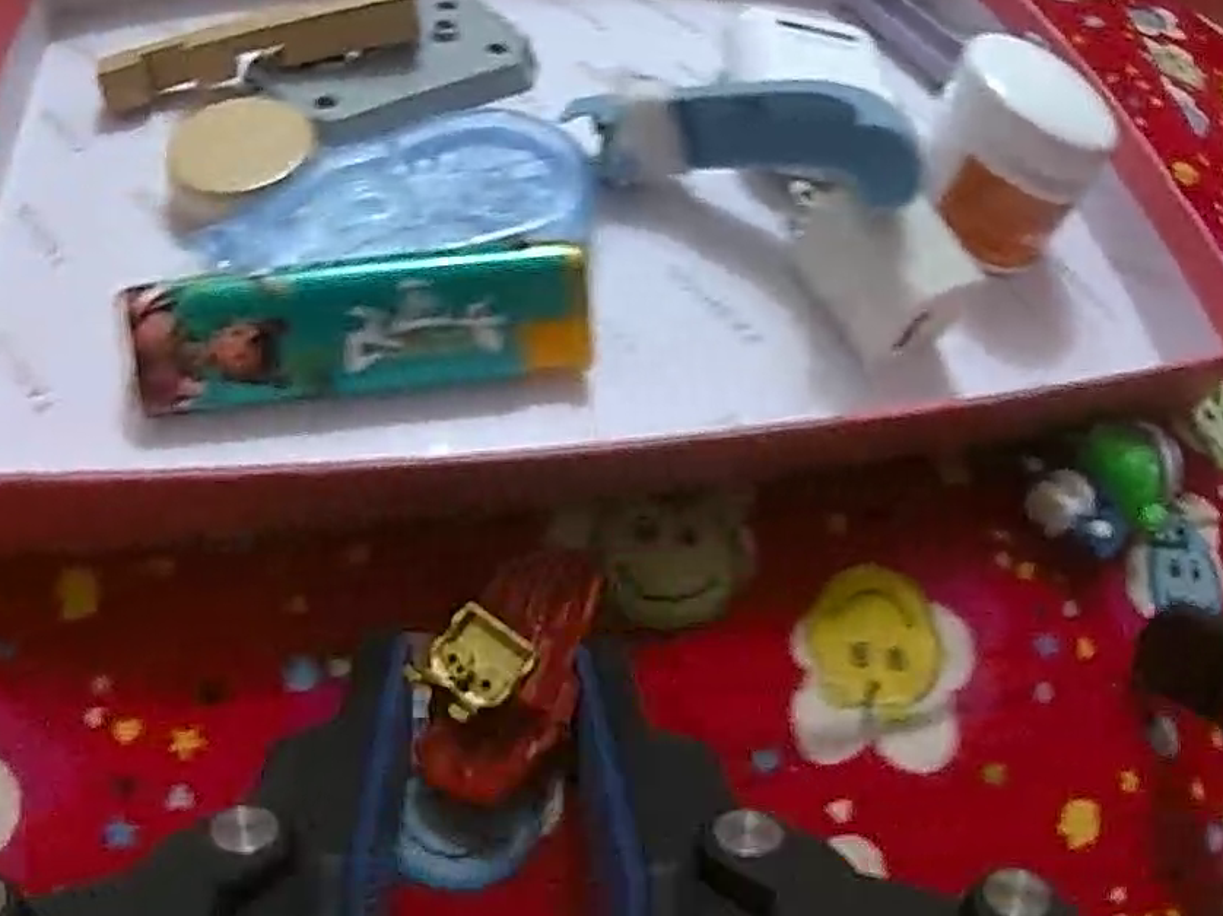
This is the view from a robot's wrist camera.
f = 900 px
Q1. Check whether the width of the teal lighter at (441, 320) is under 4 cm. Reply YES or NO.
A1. YES.

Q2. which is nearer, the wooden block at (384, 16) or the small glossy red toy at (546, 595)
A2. The small glossy red toy.

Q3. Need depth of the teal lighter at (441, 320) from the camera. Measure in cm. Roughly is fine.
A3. 15 cm.

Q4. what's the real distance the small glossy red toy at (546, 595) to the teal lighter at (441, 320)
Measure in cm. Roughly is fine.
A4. 5 cm.

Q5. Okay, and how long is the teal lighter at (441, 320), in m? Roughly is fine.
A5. 0.08 m.

